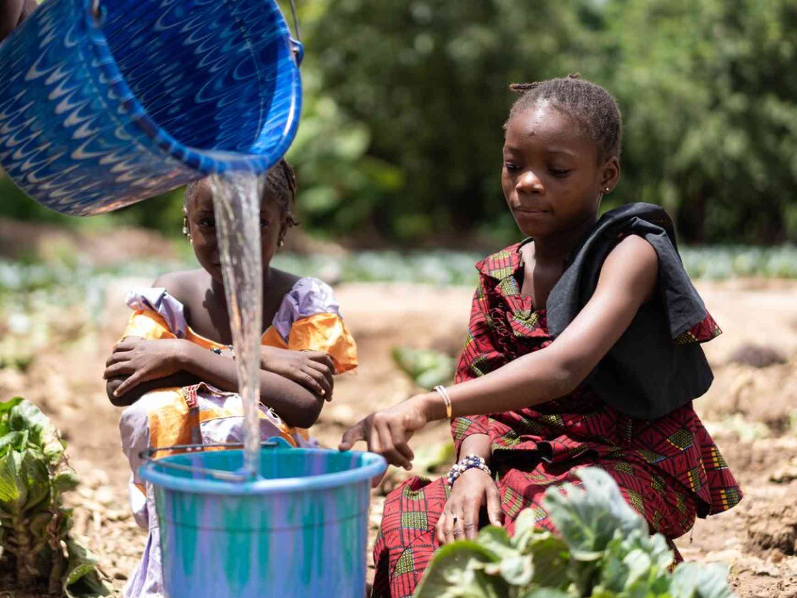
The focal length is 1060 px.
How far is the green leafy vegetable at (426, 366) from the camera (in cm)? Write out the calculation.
Edge pixels: (391, 357), (455, 362)
Physical span ≈ 31.6 cm
Span in pixels = √((455 − 391)² + (362 − 357)²) = 64 px
Depth = focal length × physical span / span in pixels = 1060 × 31.6 / 64 = 523.4 cm
